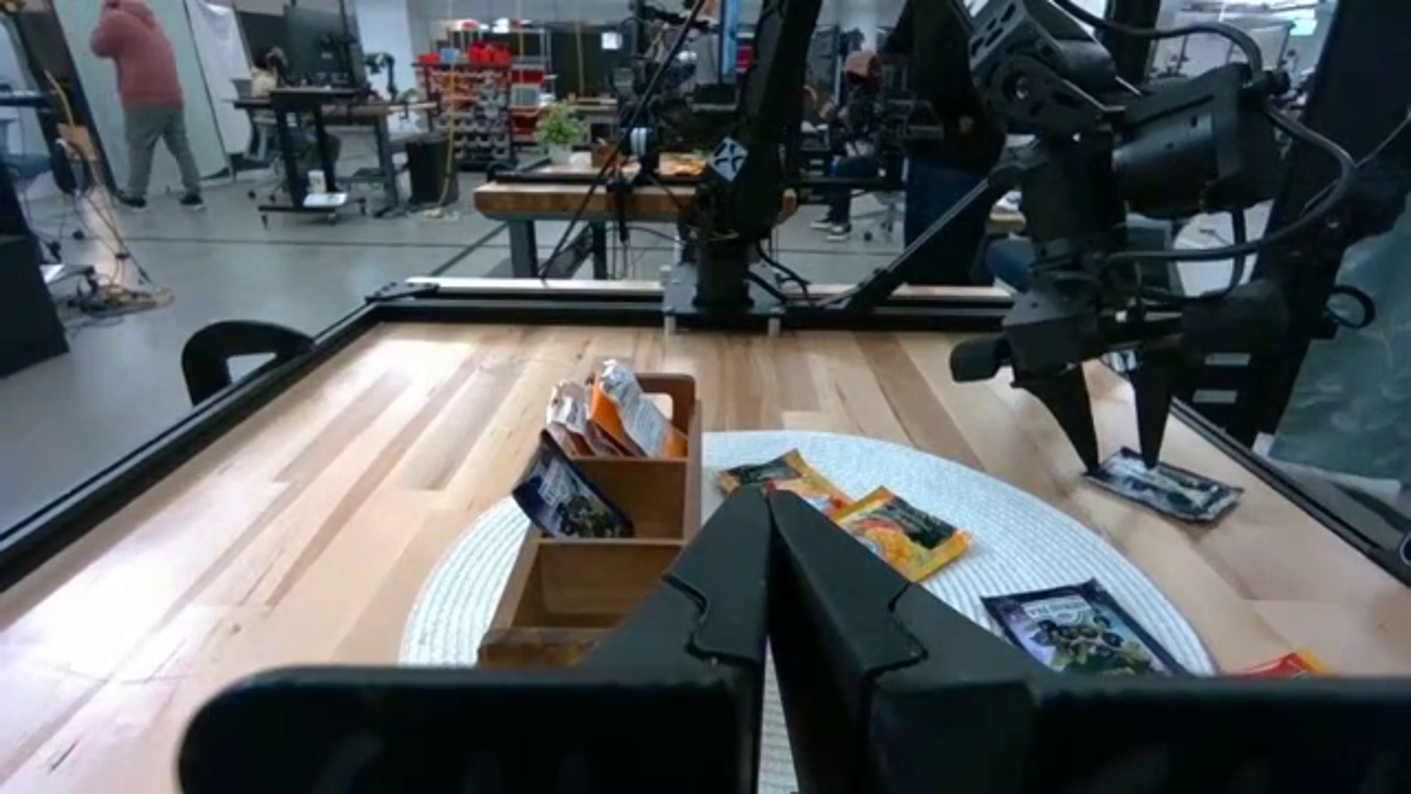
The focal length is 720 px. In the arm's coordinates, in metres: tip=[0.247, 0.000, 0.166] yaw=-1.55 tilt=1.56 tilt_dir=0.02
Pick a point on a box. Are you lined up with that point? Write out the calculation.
Box: pixel (578, 561)
Spot straight below the gripper: below the picture
Gap right in the picture ≈ -0.068 m
Gap up in the picture ≈ 0.172 m
Picture right, in the arm's axes = (cos(yaw), sin(yaw)) = (cos(-1.55), sin(-1.55)) = (0.021, -1.000)
Picture up, in the arm's axes = (-sin(yaw), cos(yaw)) = (1.000, 0.021)
Move = gap right × picture right + gap up × picture up = -0.068 × (0.021, -1.000) + 0.172 × (1.000, 0.021) = (0.171, 0.072) m
Target = tip + move = (0.247, 0.000) + (0.171, 0.072) = (0.418, 0.072) m
Length of the move = √(0.171² + 0.072²) = 0.186 m
Lined up (within 0.02 m)? 0.186 ≥ 0.02, so no
